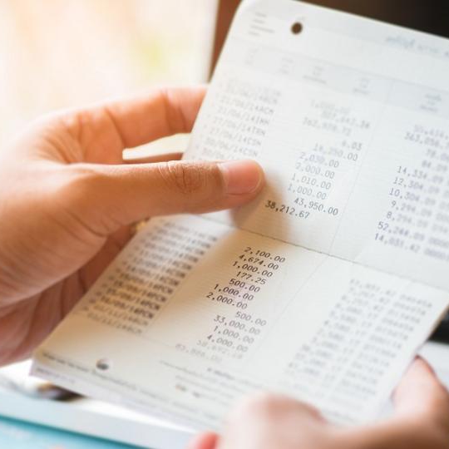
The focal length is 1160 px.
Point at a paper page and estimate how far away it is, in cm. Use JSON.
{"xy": [236, 325], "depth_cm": 43.9}
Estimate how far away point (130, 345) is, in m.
0.444
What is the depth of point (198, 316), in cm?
44.8
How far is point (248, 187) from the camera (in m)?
0.464
